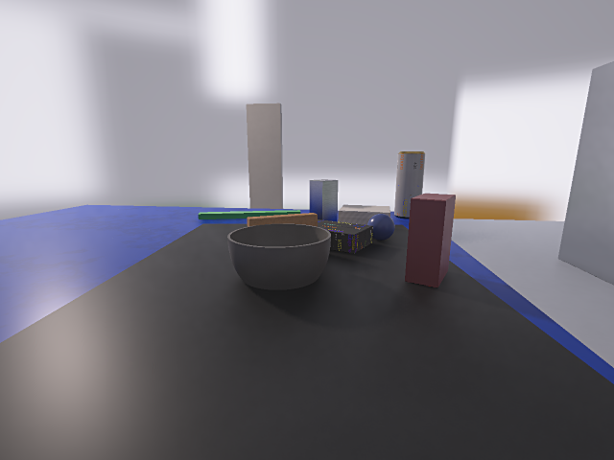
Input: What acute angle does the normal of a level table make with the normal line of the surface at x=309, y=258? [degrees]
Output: 84
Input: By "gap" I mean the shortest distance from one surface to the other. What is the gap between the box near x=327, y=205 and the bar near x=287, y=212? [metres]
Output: 0.06
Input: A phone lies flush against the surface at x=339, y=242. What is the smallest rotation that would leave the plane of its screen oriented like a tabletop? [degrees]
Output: 90
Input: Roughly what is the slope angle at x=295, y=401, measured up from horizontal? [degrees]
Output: 0
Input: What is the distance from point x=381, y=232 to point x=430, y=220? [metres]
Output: 0.17
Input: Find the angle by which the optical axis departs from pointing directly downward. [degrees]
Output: 77
